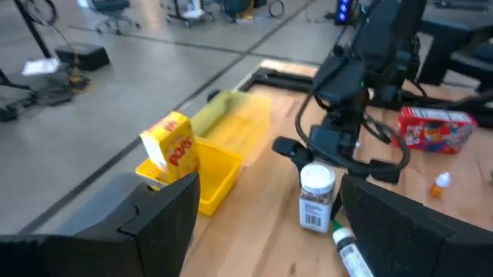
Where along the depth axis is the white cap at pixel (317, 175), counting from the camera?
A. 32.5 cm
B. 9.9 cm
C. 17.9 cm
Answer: A. 32.5 cm
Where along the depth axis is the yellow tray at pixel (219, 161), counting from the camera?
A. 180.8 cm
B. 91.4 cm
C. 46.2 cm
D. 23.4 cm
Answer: C. 46.2 cm
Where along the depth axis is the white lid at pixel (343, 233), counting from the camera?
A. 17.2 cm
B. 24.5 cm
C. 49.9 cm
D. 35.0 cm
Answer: D. 35.0 cm
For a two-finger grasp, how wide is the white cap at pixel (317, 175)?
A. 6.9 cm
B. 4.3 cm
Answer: B. 4.3 cm
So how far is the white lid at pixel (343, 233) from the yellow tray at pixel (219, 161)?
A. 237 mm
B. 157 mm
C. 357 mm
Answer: A. 237 mm
